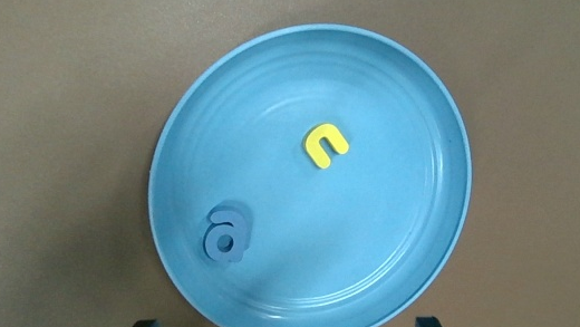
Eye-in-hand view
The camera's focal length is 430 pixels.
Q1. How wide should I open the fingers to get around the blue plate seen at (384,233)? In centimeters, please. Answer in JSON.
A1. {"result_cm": 19.3}

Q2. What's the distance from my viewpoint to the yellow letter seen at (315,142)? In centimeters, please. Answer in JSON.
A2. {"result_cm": 25.8}

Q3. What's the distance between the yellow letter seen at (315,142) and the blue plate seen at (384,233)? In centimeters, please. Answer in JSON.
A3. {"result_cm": 8.3}

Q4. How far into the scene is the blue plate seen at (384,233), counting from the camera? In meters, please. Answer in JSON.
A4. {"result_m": 0.291}

